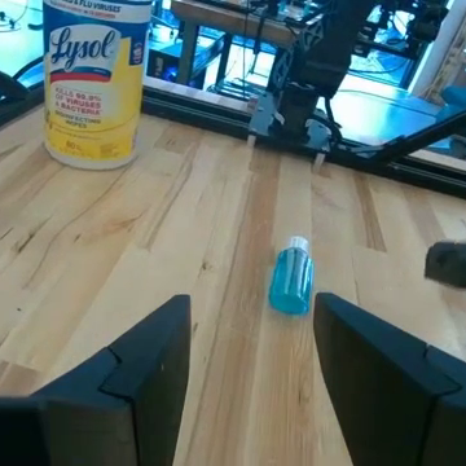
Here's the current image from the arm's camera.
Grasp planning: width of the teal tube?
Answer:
Best guess: 3.5 centimeters.
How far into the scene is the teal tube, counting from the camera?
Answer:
Maybe 36.7 centimeters.
